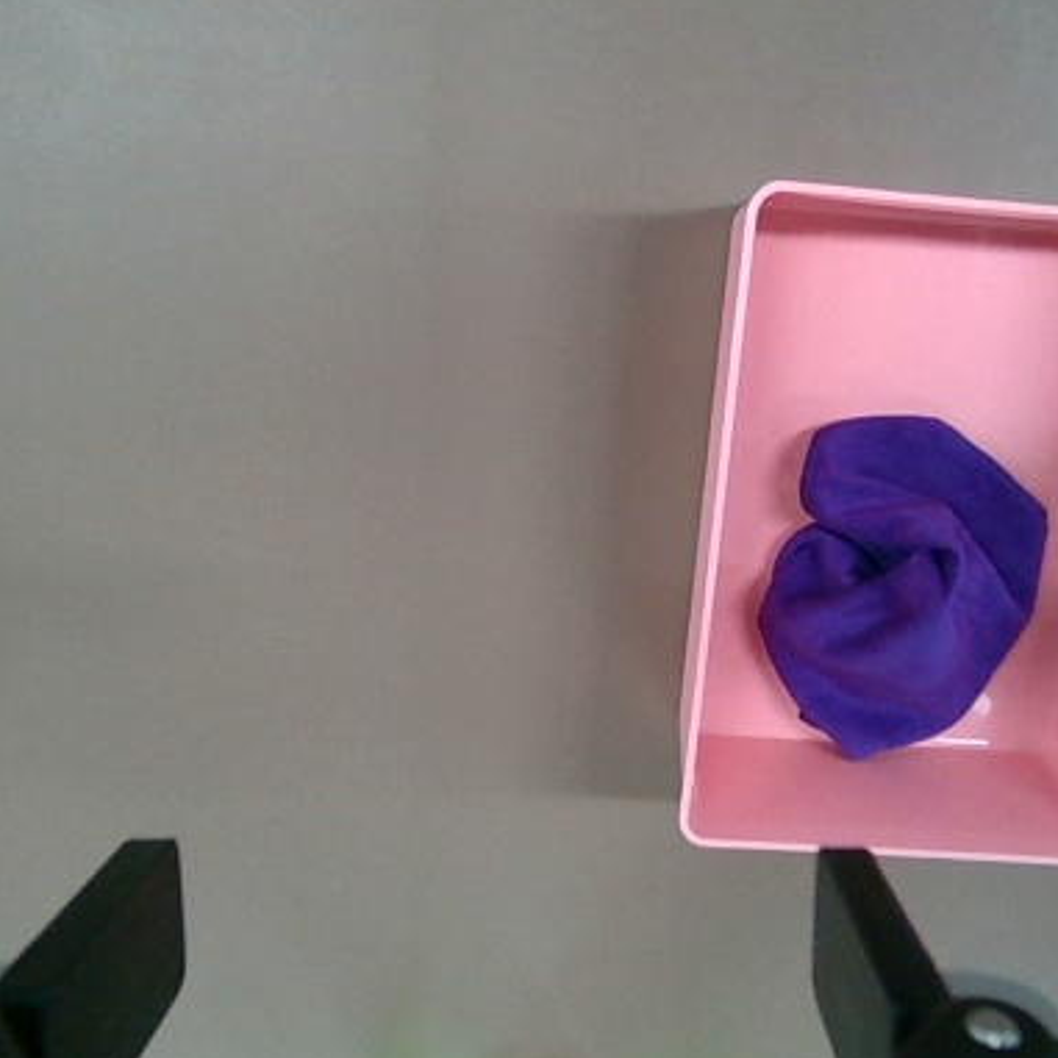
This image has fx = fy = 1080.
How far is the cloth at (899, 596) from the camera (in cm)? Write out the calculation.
Actual span ≈ 19.4 cm
Opposite edges: (850, 759), (951, 427)
Span in pixels = √((951 - 850)² + (759 - 427)²) = 347 px
Depth = focal length · actual span / span in pixels = 1080 · 19.4 / 347 = 60.4 cm
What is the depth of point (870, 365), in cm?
57.4
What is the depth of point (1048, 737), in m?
0.629
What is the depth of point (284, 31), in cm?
52.7
